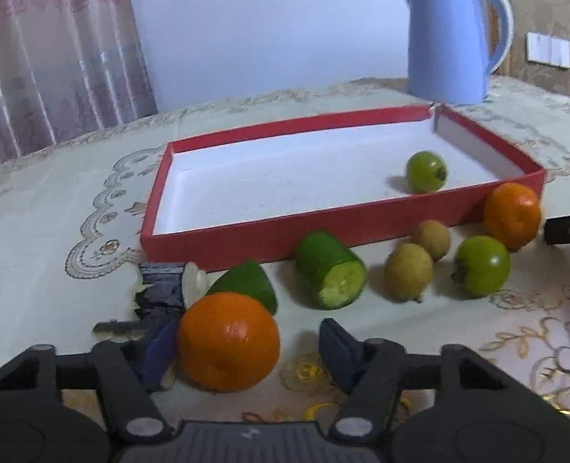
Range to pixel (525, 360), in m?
0.129 m
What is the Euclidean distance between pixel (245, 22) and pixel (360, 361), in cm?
121.5 cm
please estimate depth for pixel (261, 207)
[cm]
27.8 cm
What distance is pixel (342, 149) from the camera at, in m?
0.363 m
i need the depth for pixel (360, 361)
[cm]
10.2 cm
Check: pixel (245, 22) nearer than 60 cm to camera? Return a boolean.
false
